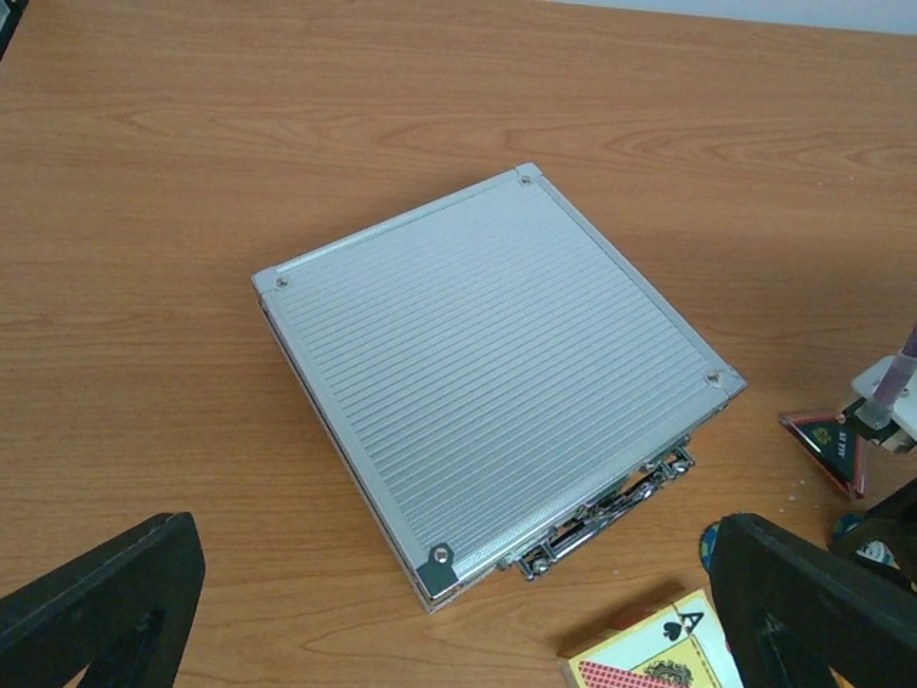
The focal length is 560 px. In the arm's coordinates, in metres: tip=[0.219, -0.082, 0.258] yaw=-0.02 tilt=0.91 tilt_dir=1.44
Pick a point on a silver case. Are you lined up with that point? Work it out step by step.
Silver case: at (492, 366)
Where the gripper would land if lowered vertically: (399, 604)
Offset right in the picture: about 0.041 m
Offset up in the picture: about 0.114 m
Picture right, in the arm's axes = (cos(yaw), sin(yaw)) = (cos(-0.02), sin(-0.02)) = (1.000, -0.020)
Picture up, in the arm's axes = (-sin(yaw), cos(yaw)) = (0.020, 1.000)
Move = offset right * picture right + offset up * picture up = 0.041 * (1.000, -0.020) + 0.114 * (0.020, 1.000) = (0.043, 0.113) m
Goal = tip + move = (0.219, -0.082) + (0.043, 0.113) = (0.262, 0.031) m
Length of the move = sqrt(0.043^2 + 0.113^2) = 0.121 m
Lined up (within 0.02 m)? 0.121 >= 0.02, so no
